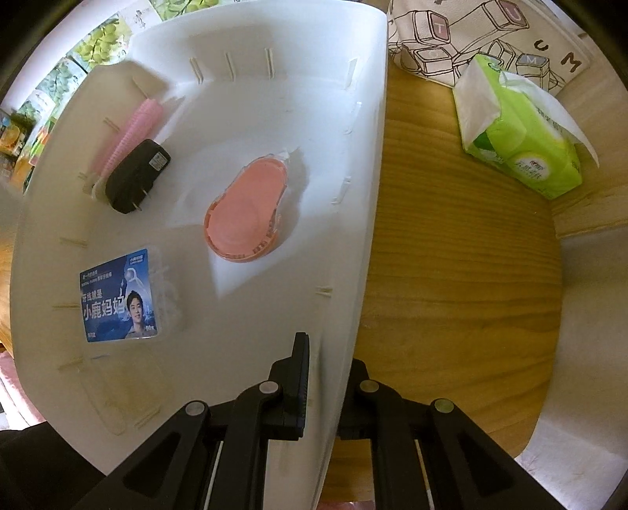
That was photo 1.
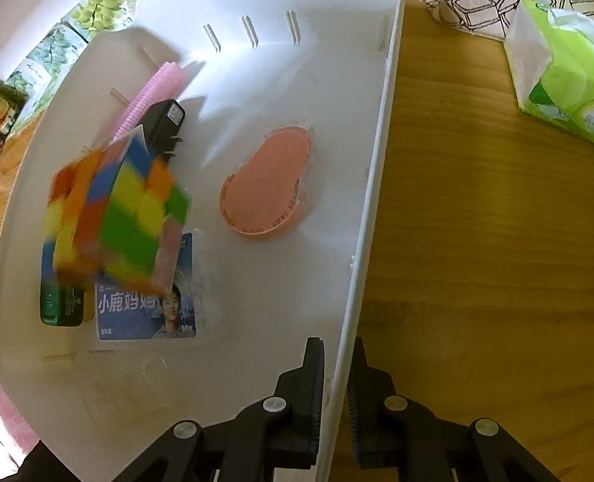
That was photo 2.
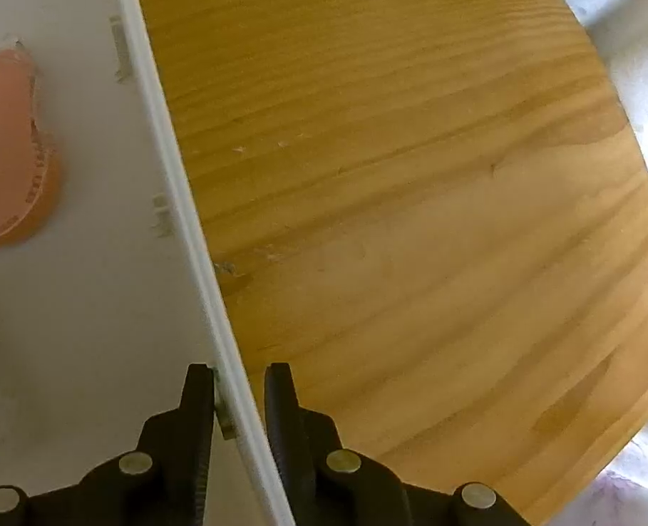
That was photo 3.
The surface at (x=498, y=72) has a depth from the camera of 16.8 centimetres.
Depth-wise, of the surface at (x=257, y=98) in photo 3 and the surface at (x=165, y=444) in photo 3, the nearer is the surface at (x=165, y=444) in photo 3.
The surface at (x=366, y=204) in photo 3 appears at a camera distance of 14.5 centimetres.
